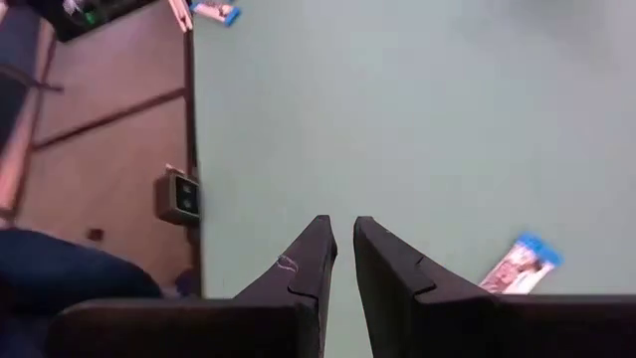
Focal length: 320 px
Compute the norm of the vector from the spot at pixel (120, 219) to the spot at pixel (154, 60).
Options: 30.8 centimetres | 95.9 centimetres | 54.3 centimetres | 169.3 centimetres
95.9 centimetres
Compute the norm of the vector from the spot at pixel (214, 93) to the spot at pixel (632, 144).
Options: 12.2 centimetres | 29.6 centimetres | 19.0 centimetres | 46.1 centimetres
46.1 centimetres
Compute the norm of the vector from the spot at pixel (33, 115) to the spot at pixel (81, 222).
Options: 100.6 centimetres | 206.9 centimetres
100.6 centimetres
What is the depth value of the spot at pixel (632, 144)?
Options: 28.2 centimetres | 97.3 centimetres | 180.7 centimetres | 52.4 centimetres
28.2 centimetres
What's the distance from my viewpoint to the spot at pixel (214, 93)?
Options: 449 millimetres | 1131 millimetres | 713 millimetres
449 millimetres
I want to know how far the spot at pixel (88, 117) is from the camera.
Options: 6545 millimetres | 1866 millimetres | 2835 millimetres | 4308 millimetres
1866 millimetres
